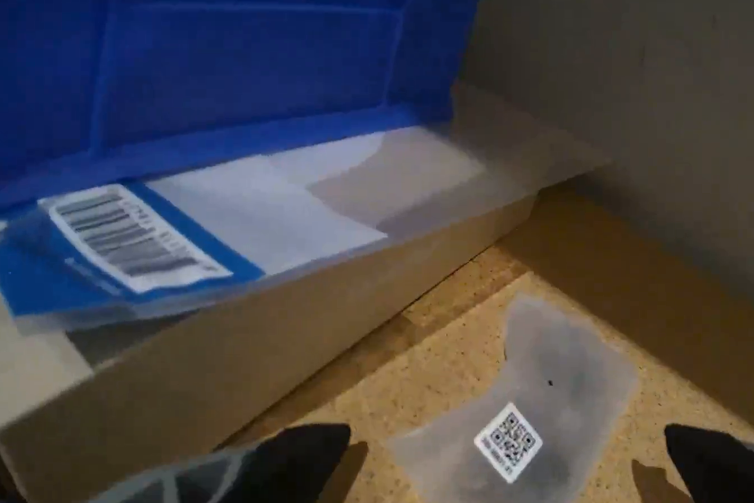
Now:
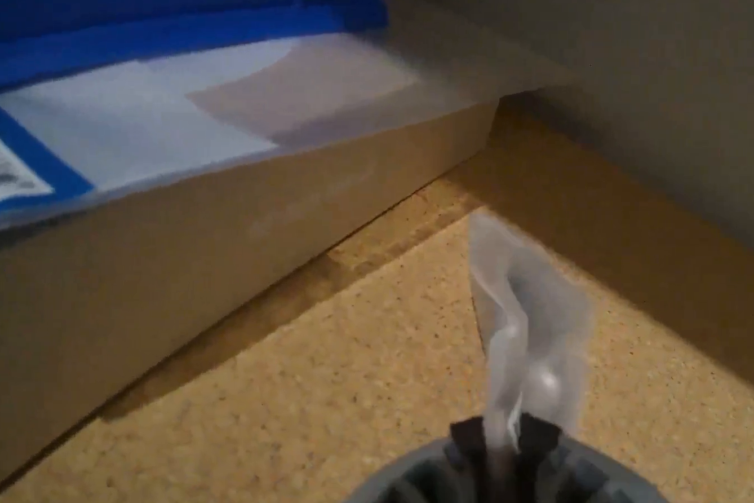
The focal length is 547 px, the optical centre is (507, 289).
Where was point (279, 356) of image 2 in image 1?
[368, 400]
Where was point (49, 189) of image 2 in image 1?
[229, 272]
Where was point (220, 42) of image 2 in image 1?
[324, 139]
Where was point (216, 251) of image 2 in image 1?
[327, 313]
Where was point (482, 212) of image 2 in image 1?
[528, 276]
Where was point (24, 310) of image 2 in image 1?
[194, 361]
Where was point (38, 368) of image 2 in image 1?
[193, 406]
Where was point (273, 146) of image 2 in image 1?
[383, 236]
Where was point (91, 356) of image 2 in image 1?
[230, 397]
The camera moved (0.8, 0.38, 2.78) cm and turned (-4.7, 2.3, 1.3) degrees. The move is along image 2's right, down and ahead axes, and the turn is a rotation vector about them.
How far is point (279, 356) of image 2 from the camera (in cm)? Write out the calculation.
Same point in image 1: (368, 400)
Lens distortion: small
With the camera's turn undone = (368, 400) rotated by (4.7, -2.3, -1.3) degrees = (348, 358)
Disparity in x = 348 - 279 = 69 px
Pixels from centre = 348 - 507 = -159 px
Depth = (focal length * move right - pixels from centre * move ahead) / disparity = (547 * 0.8 - (-159) * 2.78) / 69 = (437.6 - (-442.02)) / 69 = 879.62 / 69 = 12.7 cm
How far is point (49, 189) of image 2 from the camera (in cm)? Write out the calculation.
Same point in image 1: (229, 272)
Lens distortion: too large to triangulate
Depth ~ 6.7 cm
